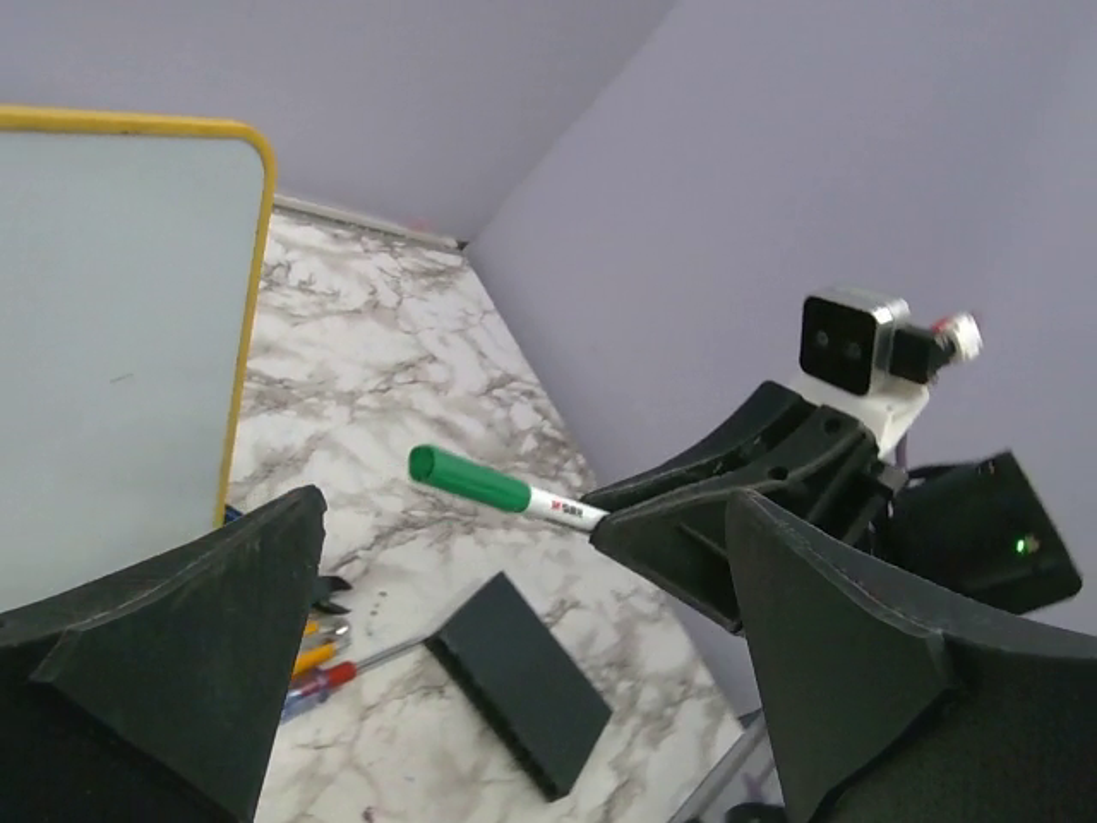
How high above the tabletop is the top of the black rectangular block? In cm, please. 2.5
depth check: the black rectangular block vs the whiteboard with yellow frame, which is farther black rectangular block
